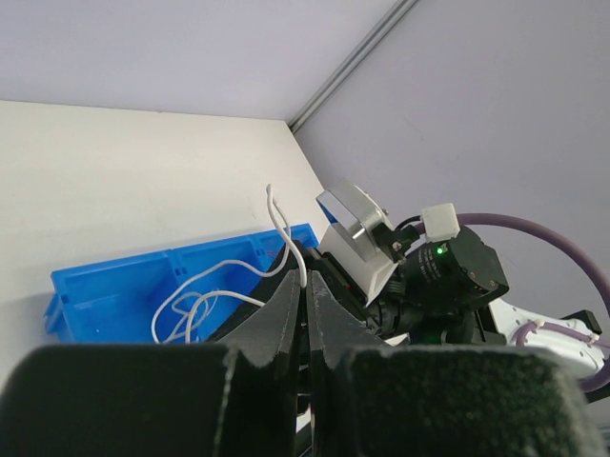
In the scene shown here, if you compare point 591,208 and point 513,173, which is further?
point 513,173

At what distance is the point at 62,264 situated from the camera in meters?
0.539

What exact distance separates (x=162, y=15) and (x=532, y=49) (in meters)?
0.704

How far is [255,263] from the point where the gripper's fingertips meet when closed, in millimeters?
499

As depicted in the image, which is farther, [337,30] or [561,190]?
[337,30]

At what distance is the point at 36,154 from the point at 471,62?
0.866 meters

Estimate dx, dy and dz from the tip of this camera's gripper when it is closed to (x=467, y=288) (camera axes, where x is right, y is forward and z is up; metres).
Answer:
(0.114, 0.111, -0.021)

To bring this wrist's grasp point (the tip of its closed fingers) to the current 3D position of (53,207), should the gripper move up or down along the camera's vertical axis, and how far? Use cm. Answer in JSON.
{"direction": "up", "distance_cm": 5.9}

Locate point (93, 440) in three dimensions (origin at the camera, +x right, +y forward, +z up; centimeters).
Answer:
(-1.6, 2.8, -1.6)

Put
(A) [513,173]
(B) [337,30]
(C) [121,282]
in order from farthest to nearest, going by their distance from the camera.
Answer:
(B) [337,30] → (A) [513,173] → (C) [121,282]

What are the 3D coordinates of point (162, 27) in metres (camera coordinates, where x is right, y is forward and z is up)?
(-0.247, 0.630, 0.353)

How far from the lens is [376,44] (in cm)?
94.4

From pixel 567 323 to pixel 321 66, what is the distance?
800 millimetres

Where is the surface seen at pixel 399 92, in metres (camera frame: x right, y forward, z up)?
(0.232, 0.935, 0.356)

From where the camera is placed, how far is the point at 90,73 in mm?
640

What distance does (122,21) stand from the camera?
0.585 metres

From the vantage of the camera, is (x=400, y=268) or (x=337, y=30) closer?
(x=400, y=268)

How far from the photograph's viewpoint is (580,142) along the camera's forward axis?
0.721 meters

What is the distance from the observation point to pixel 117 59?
0.643m

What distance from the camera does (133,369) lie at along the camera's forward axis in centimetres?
3.2

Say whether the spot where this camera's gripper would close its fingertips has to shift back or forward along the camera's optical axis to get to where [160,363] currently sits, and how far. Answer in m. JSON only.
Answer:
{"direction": "back", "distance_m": 0.117}

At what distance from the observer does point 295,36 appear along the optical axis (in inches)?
32.06

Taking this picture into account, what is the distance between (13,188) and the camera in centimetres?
54.8

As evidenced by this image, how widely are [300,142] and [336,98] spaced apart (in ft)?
0.592

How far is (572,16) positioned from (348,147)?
551mm

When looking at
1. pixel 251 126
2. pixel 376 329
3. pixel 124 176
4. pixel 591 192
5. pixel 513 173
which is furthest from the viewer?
pixel 251 126

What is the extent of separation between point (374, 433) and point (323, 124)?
1.121 m
